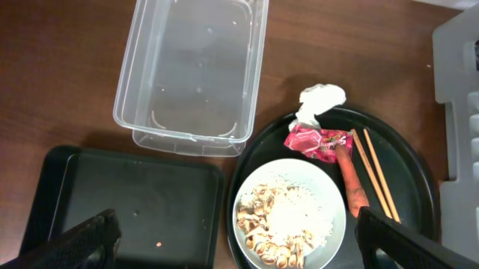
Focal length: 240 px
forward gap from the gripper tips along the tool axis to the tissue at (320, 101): 33 centimeters
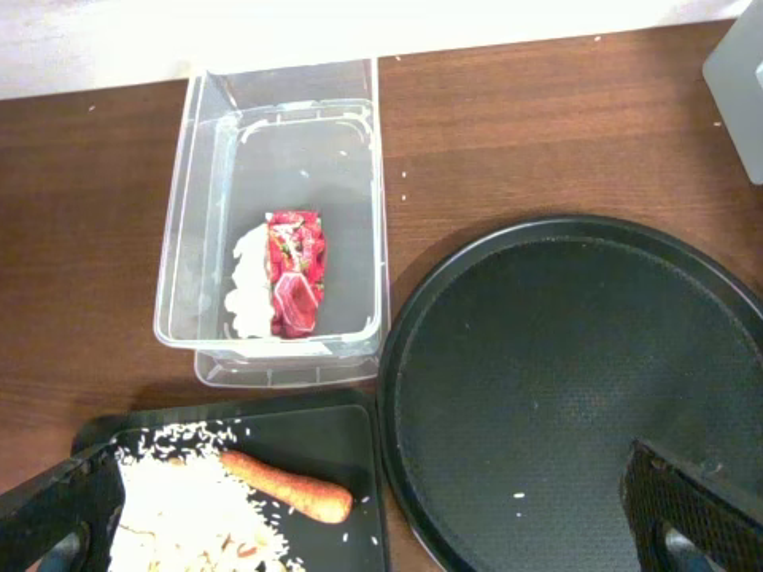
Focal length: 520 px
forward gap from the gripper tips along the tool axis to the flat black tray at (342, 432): 29 centimeters
